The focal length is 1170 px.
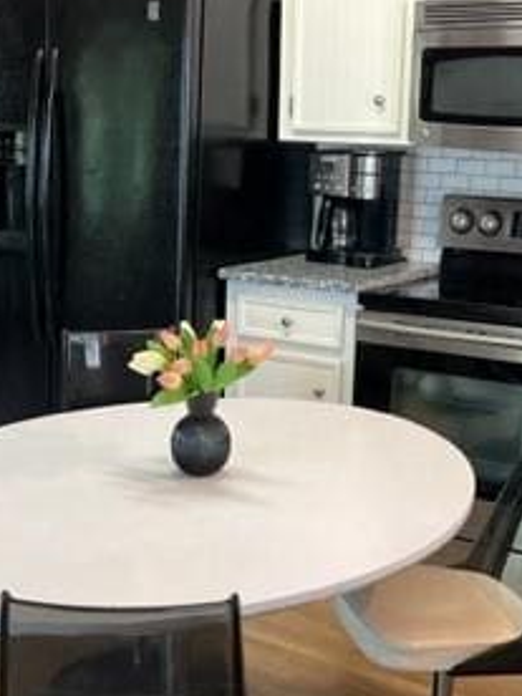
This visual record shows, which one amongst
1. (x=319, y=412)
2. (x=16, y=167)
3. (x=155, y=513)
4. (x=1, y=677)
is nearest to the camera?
(x=1, y=677)

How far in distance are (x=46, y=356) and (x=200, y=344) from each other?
1.97m

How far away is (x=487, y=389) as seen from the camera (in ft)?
11.0

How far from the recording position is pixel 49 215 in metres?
3.96

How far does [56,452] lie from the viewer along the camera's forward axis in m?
2.38

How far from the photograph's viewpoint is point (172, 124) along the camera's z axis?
3.77m

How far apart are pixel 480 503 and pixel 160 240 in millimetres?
1323

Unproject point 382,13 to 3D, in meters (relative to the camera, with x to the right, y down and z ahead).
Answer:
(0.37, -1.03, 3.69)

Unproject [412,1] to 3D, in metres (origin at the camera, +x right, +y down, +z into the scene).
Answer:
(0.46, -1.05, 3.62)

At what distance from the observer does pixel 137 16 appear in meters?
3.77

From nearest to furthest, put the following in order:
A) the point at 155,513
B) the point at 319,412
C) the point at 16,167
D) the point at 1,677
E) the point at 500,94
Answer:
1. the point at 1,677
2. the point at 155,513
3. the point at 319,412
4. the point at 500,94
5. the point at 16,167

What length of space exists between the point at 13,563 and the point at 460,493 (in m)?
0.86

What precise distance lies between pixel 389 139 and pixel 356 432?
4.81ft

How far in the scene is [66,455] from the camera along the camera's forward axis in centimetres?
236

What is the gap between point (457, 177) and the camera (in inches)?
157

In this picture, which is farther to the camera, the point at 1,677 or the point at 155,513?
the point at 155,513

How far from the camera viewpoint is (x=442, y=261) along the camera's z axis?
3972 mm

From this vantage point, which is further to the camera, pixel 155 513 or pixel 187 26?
pixel 187 26

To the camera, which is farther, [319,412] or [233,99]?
[233,99]

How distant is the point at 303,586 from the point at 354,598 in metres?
0.63

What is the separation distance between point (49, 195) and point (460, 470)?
6.87 ft

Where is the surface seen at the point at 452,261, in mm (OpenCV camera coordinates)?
(639, -288, 3948)

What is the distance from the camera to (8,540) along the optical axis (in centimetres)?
189
